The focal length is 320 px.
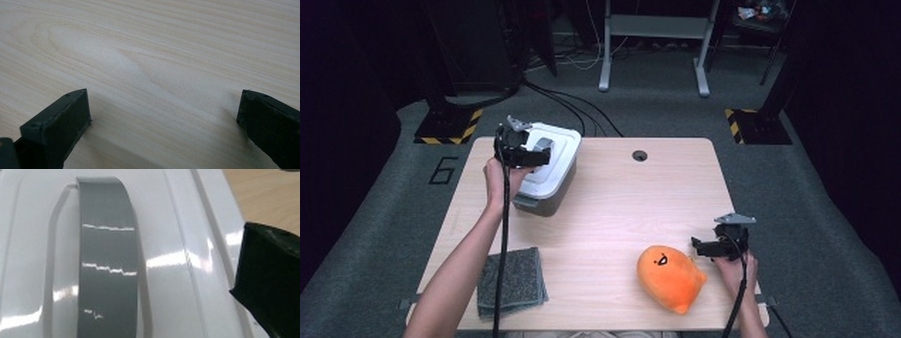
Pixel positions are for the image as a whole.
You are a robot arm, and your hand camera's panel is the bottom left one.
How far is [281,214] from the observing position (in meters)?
0.37

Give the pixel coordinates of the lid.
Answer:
[186, 194]

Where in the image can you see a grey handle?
(108, 267)

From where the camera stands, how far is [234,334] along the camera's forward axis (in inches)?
9.69

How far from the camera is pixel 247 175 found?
400 millimetres

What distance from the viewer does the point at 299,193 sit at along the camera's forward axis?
389mm

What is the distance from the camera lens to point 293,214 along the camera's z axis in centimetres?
37.1
